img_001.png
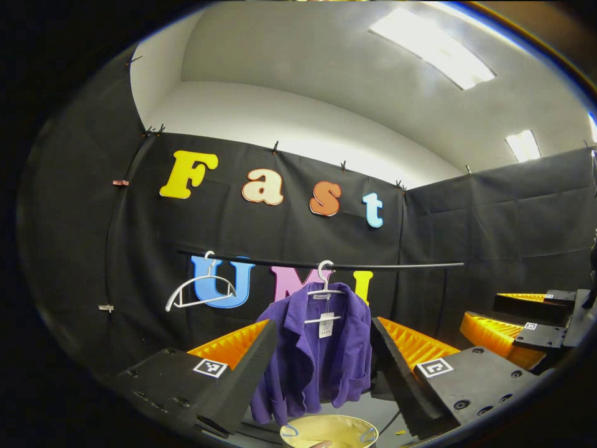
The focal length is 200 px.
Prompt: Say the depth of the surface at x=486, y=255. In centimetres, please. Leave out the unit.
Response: 72.2

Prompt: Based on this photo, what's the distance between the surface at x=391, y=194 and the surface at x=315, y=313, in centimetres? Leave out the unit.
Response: 125.2

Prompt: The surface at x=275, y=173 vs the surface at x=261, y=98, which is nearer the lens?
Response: surface at x=275, y=173

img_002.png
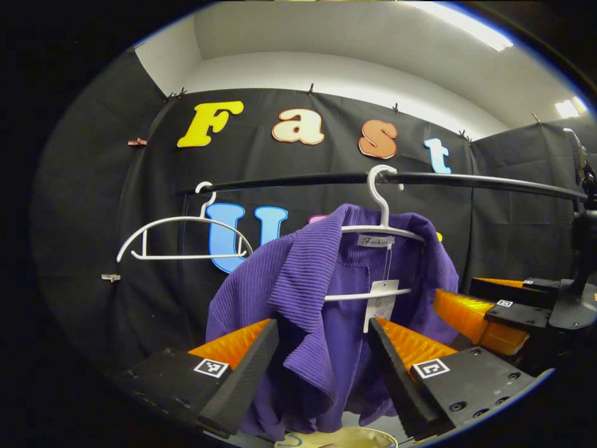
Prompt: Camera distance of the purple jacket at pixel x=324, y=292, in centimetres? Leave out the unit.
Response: 16.3

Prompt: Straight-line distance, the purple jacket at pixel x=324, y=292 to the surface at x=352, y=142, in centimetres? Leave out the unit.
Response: 83.8

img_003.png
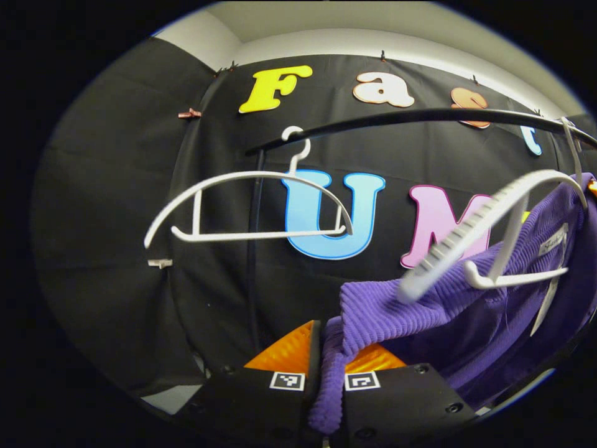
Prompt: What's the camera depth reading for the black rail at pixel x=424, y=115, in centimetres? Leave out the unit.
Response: 14.6

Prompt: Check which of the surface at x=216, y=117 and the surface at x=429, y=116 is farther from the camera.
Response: surface at x=216, y=117

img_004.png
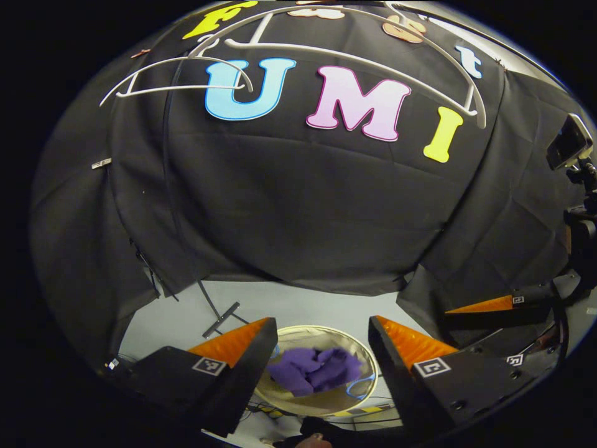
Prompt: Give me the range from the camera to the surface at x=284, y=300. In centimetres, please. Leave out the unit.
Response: 128.6

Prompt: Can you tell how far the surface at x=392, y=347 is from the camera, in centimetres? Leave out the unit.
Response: 9.4

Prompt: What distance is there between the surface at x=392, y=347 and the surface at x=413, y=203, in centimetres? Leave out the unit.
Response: 80.0

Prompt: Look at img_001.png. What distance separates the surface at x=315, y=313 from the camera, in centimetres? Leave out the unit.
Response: 50.3

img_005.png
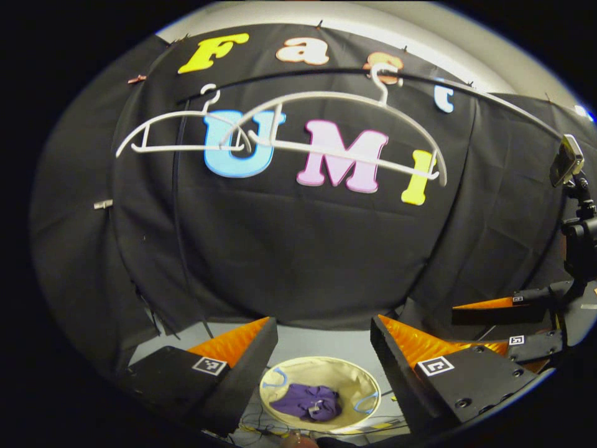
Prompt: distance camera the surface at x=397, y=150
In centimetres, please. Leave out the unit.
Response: 71.3

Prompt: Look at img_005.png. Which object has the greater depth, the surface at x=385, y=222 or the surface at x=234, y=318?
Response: surface at x=234, y=318

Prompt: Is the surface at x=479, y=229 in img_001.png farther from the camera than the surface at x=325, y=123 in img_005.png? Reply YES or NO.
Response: YES.

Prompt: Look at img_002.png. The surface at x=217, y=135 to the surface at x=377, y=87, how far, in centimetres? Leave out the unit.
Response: 136.9

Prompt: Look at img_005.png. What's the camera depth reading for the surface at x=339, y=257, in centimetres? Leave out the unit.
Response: 86.6

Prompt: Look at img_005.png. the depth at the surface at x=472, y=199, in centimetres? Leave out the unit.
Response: 73.6

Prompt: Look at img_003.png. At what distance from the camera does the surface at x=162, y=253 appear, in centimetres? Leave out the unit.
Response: 65.5

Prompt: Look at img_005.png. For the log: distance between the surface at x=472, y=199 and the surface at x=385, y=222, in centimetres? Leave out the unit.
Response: 54.7

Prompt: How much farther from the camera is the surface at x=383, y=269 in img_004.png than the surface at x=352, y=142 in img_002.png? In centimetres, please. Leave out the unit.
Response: 19.7

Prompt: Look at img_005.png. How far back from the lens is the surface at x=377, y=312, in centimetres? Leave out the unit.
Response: 105.5

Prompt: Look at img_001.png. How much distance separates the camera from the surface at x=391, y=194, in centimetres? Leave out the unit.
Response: 140.9

